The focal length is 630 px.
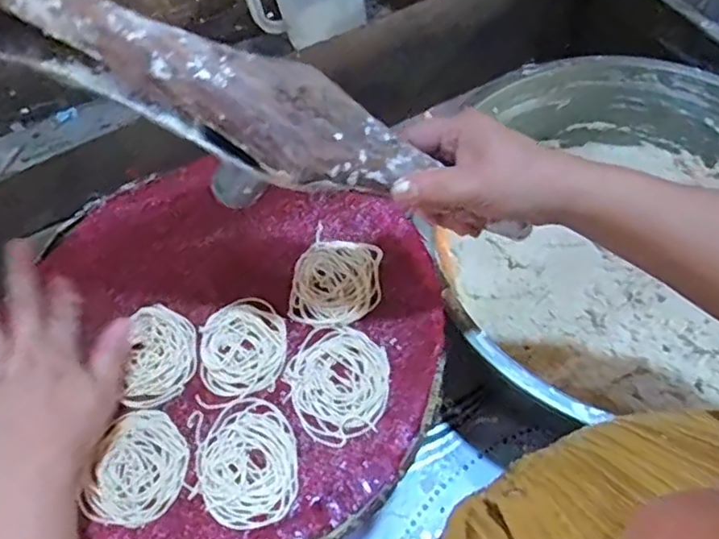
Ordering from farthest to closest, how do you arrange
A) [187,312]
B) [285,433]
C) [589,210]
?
1. [187,312]
2. [285,433]
3. [589,210]

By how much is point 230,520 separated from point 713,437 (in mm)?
292

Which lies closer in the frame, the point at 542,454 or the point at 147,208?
the point at 542,454

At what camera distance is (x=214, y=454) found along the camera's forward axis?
440 mm

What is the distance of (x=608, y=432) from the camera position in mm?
397

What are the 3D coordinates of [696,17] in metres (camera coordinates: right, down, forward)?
(0.367, -0.276, 0.686)

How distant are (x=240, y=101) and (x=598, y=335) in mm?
454

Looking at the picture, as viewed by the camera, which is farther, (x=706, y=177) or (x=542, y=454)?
(x=706, y=177)

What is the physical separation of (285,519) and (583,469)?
0.19 m

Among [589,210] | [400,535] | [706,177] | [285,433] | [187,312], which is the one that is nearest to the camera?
[589,210]

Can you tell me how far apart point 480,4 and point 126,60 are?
22.10 inches

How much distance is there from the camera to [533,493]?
0.37 meters

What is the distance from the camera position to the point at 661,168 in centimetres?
72.2

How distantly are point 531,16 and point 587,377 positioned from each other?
473mm

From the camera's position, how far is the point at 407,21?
0.75 metres

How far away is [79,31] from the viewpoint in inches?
11.62

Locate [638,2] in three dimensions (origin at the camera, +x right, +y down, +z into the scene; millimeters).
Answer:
(328, -315, 738)

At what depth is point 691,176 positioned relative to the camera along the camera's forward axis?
0.70 meters

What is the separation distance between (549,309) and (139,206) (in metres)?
0.41

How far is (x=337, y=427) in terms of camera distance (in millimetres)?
448

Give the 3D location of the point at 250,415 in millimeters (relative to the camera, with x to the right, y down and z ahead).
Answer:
(-79, 105, 453)

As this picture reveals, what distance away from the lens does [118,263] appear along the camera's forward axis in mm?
516

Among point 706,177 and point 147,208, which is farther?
point 706,177
